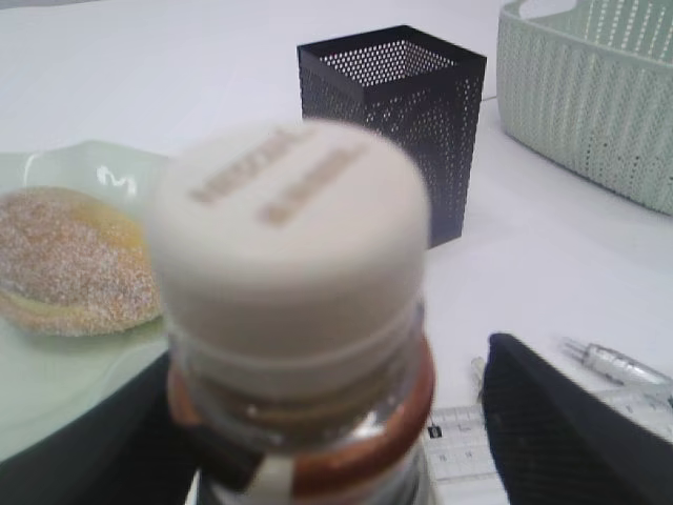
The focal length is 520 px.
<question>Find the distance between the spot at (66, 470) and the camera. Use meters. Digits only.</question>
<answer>0.068</answer>
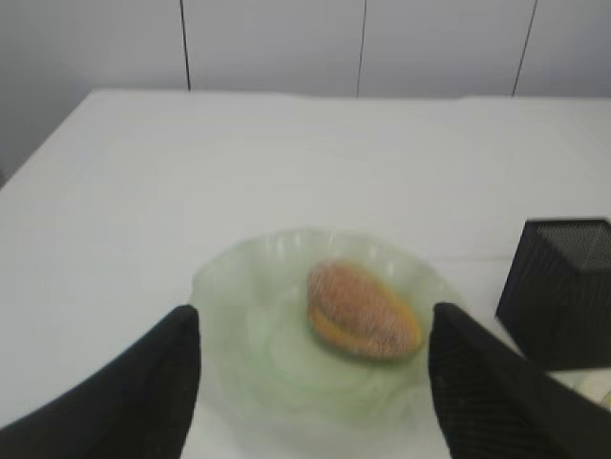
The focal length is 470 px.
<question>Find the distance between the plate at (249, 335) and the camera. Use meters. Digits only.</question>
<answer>0.391</answer>
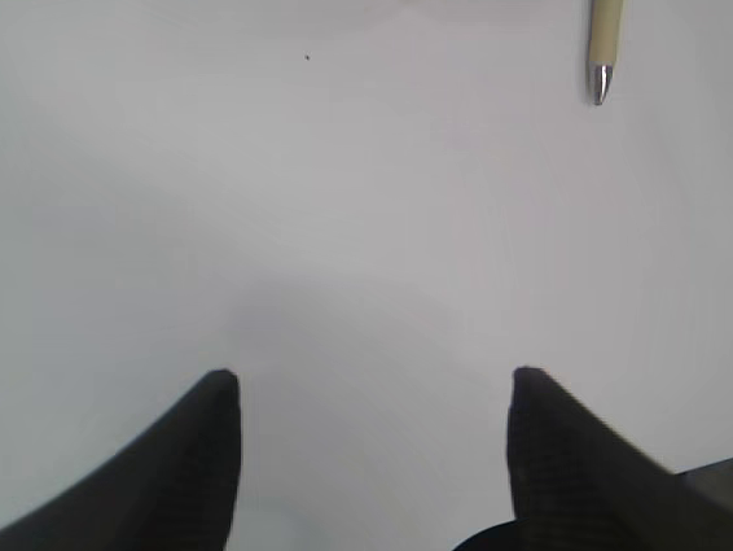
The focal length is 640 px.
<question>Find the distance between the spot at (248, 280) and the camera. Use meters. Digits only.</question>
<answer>0.249</answer>
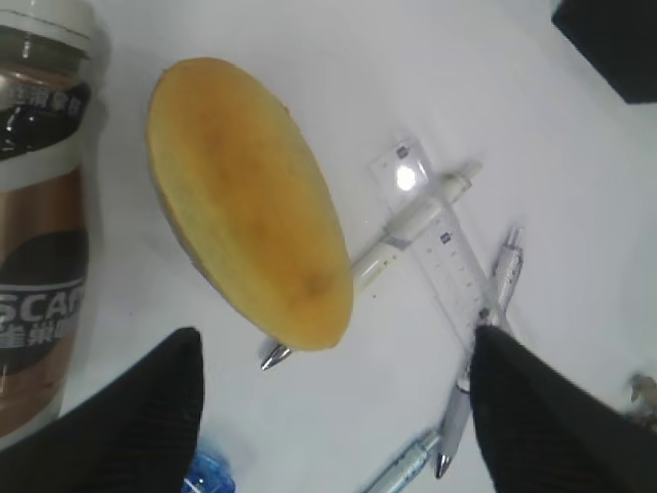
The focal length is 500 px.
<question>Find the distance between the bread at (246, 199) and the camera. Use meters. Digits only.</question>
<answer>0.168</answer>
